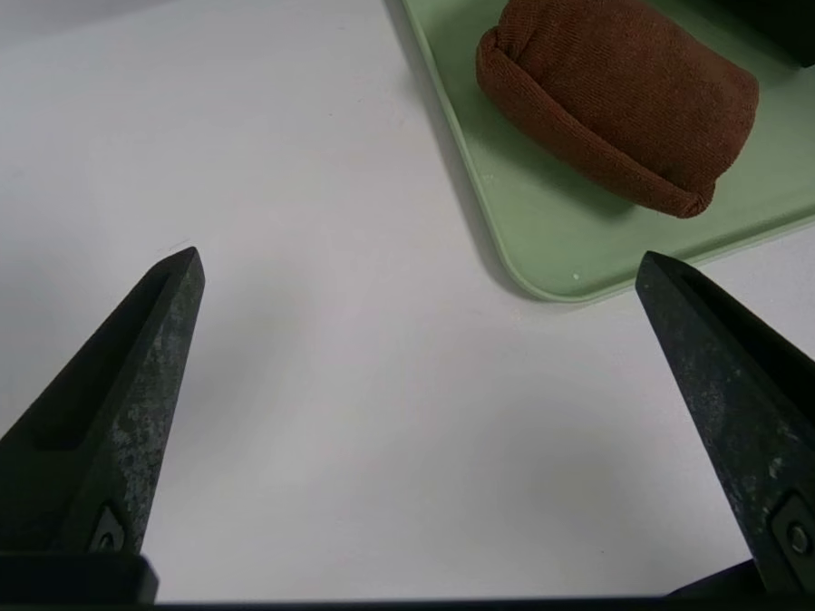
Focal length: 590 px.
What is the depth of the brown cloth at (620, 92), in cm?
24.5
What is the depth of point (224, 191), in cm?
29.3
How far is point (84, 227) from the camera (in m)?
0.29
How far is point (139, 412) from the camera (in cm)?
8.7
